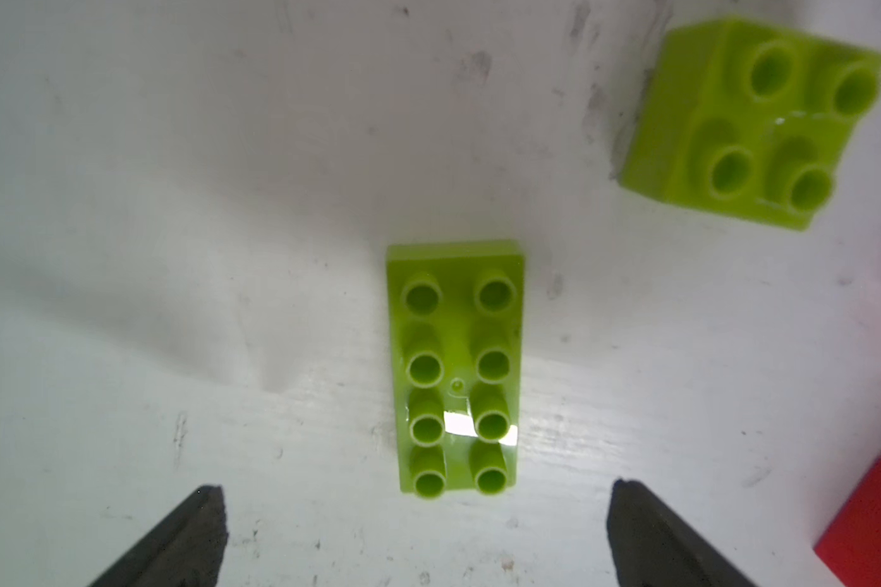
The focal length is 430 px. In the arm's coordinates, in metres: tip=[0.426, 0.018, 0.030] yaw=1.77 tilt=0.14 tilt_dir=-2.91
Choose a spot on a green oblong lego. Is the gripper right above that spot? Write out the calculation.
Green oblong lego: pixel (457, 367)
Going straight down, the gripper lands at: (418, 459)
Error right in the image ≈ 0.010 m
Error up in the image ≈ 0.024 m
Image right, in the arm's axes = (cos(yaw), sin(yaw)) = (cos(1.77), sin(1.77)) = (-0.198, 0.980)
Image up, in the arm's axes = (-sin(yaw), cos(yaw)) = (-0.980, -0.198)
Move = error right · image right + error up · image up = 0.010 · (-0.198, 0.980) + 0.024 · (-0.980, -0.198) = (-0.025, 0.005) m
Target = tip + move = (0.426, 0.018) + (-0.025, 0.005) = (0.401, 0.023) m
Length of the move = √((-0.025)² + 0.005²) = 0.025 m
Lined up (within 0.02 m)? 0.025 ≥ 0.02, so no
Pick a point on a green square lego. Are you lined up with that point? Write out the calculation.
Green square lego: pixel (749, 122)
Going straight down, the gripper lands at: (418, 459)
Error right in the image ≈ 0.063 m
Error up in the image ≈ 0.077 m
Image right, in the arm's axes = (cos(yaw), sin(yaw)) = (cos(1.77), sin(1.77)) = (-0.198, 0.980)
Image up, in the arm's axes = (-sin(yaw), cos(yaw)) = (-0.980, -0.198)
Move = error right · image right + error up · image up = 0.063 · (-0.198, 0.980) + 0.077 · (-0.980, -0.198) = (-0.088, 0.046) m
Target = tip + move = (0.426, 0.018) + (-0.088, 0.046) = (0.338, 0.064) m
Length of the move = √((-0.088)² + 0.046²) = 0.099 m
Lined up (within 0.02 m)? 0.099 ≥ 0.02, so no
